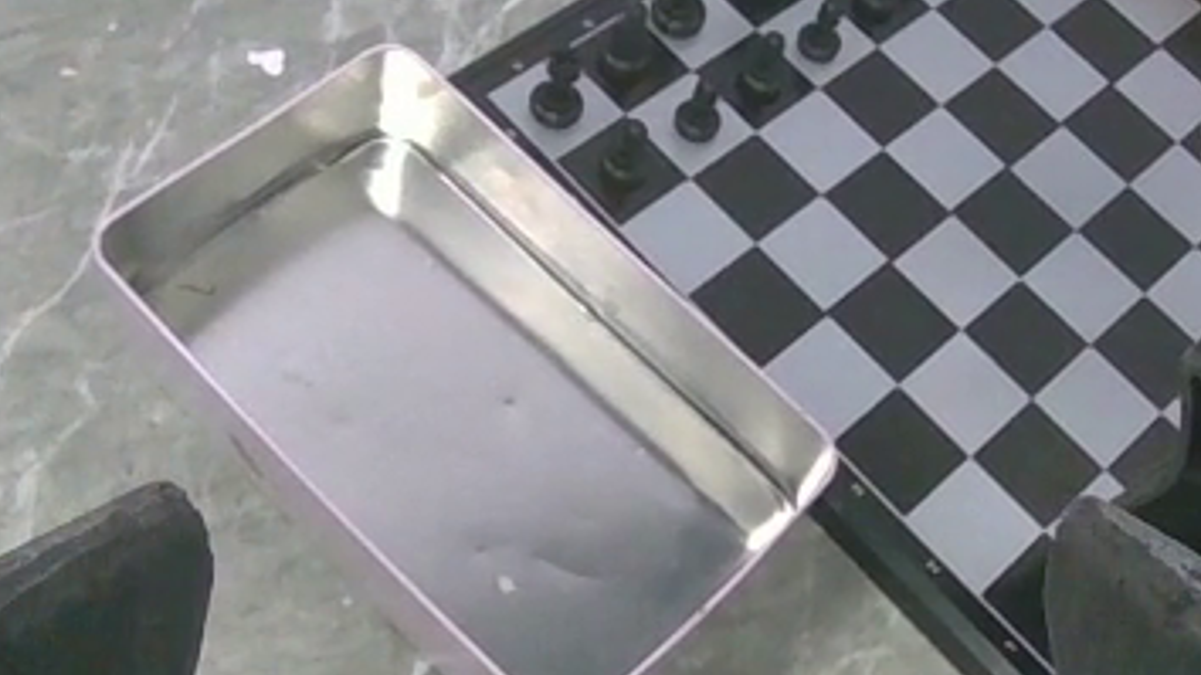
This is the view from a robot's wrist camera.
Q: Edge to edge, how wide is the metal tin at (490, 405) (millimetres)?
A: approximately 120 millimetres
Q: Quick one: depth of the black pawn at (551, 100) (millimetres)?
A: approximately 486 millimetres
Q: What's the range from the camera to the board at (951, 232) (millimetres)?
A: approximately 494 millimetres
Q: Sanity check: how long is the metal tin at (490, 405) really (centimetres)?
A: approximately 19.8 centimetres
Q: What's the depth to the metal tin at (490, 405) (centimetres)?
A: approximately 44.7 centimetres
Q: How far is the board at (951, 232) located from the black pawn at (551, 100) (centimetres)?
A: approximately 14.1 centimetres
